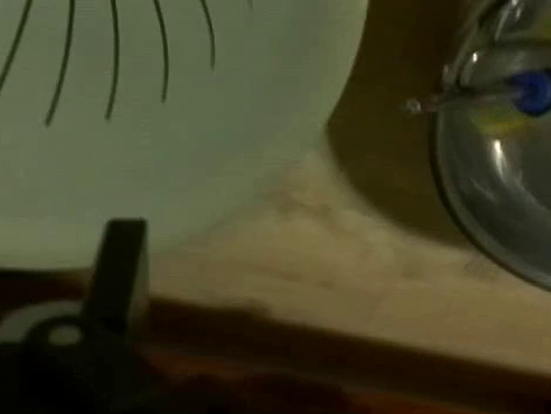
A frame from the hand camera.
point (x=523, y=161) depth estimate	0.426 metres.
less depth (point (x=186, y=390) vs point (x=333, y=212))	Point (x=186, y=390).
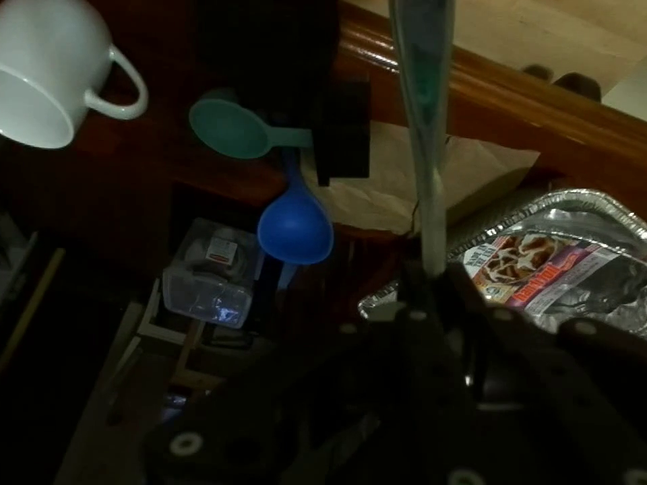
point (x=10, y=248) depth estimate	3.162 metres.
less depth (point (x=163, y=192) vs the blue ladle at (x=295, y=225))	The blue ladle at (x=295, y=225).
